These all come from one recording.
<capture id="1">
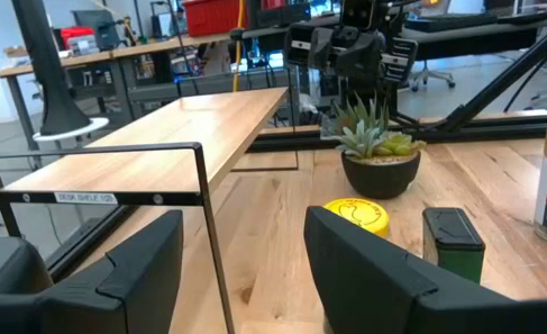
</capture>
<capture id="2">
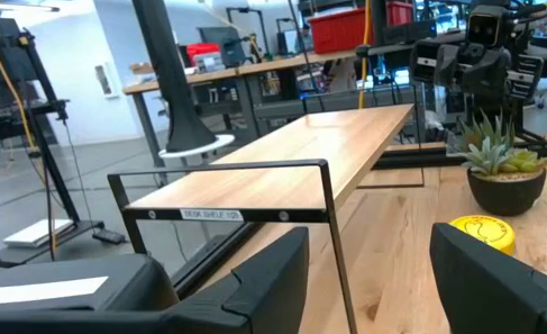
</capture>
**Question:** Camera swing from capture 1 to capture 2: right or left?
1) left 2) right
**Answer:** 1) left

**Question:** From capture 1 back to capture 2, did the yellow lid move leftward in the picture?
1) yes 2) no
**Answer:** 2) no

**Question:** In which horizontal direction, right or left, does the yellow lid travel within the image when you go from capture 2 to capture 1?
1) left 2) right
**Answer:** 1) left

